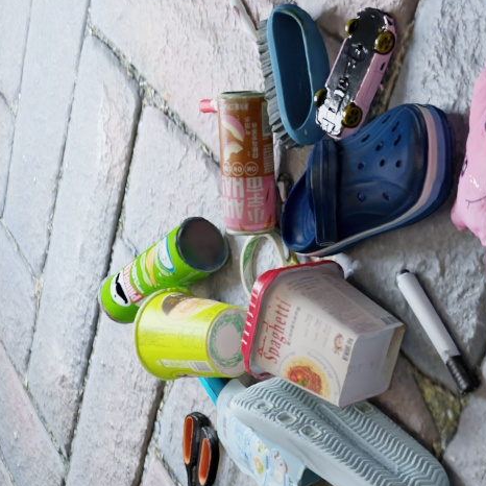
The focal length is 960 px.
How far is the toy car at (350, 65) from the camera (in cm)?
88.8
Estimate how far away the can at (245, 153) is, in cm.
101.5
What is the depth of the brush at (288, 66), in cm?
94.2
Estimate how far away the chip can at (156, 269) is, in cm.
120.2
